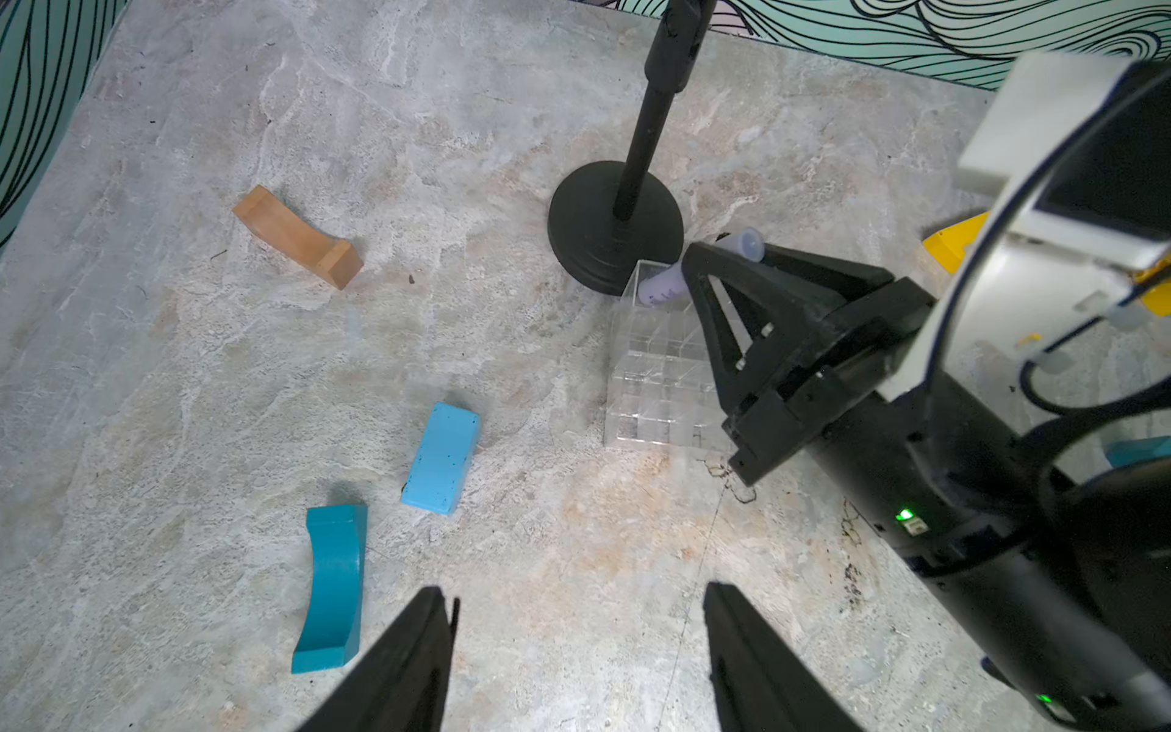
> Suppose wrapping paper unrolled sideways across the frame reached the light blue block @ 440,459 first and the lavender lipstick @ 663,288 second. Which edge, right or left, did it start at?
left
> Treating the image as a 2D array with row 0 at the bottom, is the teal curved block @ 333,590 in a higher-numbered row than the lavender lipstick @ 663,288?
no
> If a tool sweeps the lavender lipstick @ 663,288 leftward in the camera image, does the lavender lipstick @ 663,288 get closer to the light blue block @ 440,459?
yes
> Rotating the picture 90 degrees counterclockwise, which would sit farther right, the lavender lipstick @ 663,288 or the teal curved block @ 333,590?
the teal curved block
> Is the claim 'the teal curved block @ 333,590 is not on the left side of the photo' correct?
no
